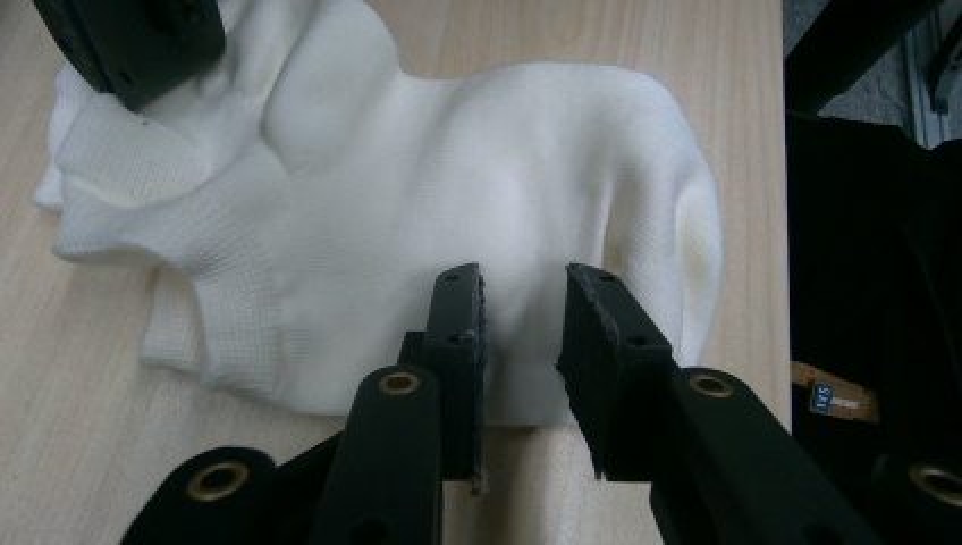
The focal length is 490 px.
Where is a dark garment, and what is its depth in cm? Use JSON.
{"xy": [874, 282], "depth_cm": 22.7}
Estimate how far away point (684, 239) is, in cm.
10.8
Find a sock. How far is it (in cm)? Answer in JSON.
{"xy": [454, 171], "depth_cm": 11.7}
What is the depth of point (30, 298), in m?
0.105
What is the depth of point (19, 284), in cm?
10.5
